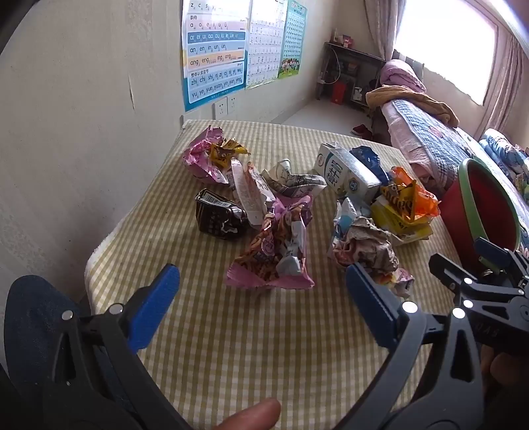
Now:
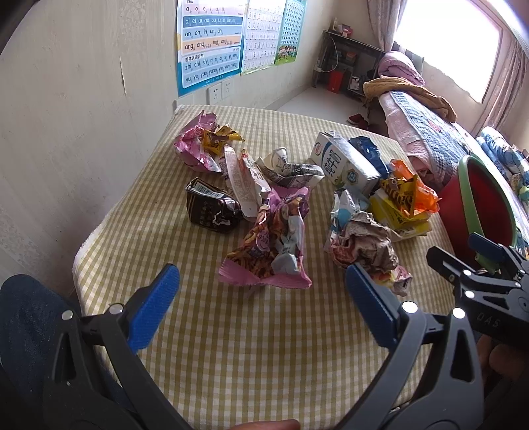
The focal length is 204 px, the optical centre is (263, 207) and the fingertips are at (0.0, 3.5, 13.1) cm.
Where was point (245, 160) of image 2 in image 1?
[251, 172]
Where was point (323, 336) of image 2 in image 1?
[327, 339]
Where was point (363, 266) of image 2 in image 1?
[363, 267]
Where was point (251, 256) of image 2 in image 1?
[257, 260]
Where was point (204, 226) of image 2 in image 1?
[213, 234]
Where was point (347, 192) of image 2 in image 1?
[349, 199]
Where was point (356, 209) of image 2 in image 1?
[357, 215]
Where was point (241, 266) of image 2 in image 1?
[248, 270]
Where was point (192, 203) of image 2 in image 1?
[201, 212]
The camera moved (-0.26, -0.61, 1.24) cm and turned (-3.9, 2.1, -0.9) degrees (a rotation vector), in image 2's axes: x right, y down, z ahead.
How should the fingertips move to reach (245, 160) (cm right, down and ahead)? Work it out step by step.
Same point in image 1: (251, 172)
Lens distortion: small
With the camera's turn undone = (251, 172) rotated by (3.9, -2.1, 0.9) degrees = (244, 157)
Shift in y = 157 - 160 = -3 px, too small to triangulate
Estimated depth ≈ 25.1 cm
Right of the camera = (x - centre x) * depth / focal length = (245 - 263) * 25.1 / 204 = -2.2 cm
Down from the camera = (y - centre y) * depth / focal length = (160 - 207) * 25.1 / 204 = -5.8 cm
From the fingertips = (right, down, depth) - fingertips = (-2.2, -5.8, 25.1) - (0.0, 3.5, 13.1) = (-2.2, -9.3, 12.0) cm
Would the fingertips close on that exact spot? no
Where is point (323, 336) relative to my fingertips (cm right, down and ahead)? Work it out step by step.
Same point in image 1: (327, 339)
Lens distortion: large, but it mostly cancels out here
With the camera's turn undone = (327, 339) rotated by (3.9, -2.1, 0.9) degrees = (315, 320)
Shift in y = 320 - 336 = -16 px
Pixels from centre = 320 - 207 = 113 px
Depth = (focal length * move down - pixels from centre * move ahead) / shift = (204 * (-0.61) - 113 * 1.24) / (-16) = (-124.44 - 140.12) / (-16) = -264.56 / (-16) = 16.5 cm
Right of the camera ≈ 5.9 cm
Down from the camera ≈ 12.7 cm
From the fingertips = (right, down, depth) - fingertips = (5.9, 12.7, 16.5) - (0.0, 3.5, 13.1) = (5.9, 9.2, 3.4) cm
Would the fingertips close on that exact spot? no
